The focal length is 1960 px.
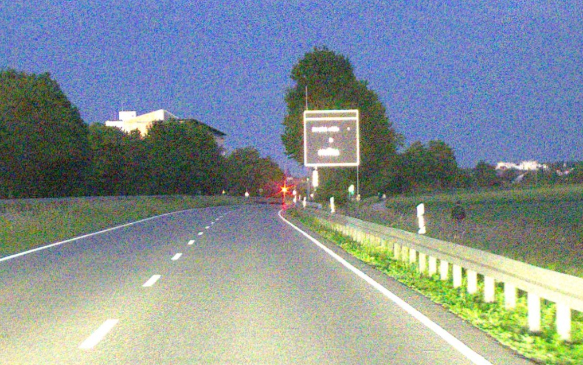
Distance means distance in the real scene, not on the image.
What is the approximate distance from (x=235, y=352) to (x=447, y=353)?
1988 millimetres

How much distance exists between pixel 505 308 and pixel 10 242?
74.7 ft

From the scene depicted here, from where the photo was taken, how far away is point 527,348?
1924 cm

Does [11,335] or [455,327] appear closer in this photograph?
[11,335]

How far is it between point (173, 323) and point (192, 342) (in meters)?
2.81

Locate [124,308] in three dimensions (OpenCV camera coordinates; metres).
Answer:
(-2.11, 1.58, 24.74)

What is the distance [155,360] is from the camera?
1756cm

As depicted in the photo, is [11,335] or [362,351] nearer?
[362,351]

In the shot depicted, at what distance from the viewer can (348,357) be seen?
58.6 feet

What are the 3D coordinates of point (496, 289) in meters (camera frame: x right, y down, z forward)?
(2.90, 1.50, 27.87)

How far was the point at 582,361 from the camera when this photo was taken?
18065mm

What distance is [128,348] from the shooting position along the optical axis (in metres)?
18.9

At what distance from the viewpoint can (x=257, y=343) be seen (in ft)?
63.8

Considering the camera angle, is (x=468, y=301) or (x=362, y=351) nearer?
(x=362, y=351)

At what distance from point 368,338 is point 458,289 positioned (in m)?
9.38

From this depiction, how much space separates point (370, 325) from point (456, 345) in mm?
2859

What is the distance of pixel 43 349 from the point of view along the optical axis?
735 inches

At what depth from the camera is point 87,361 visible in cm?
1736

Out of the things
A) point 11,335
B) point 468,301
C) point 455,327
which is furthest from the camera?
point 468,301

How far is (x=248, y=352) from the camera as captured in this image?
18267 mm

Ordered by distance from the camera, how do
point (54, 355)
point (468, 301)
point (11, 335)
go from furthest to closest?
point (468, 301) > point (11, 335) > point (54, 355)

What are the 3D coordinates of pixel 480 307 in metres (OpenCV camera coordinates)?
(2.46, 1.62, 25.61)

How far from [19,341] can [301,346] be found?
112 inches
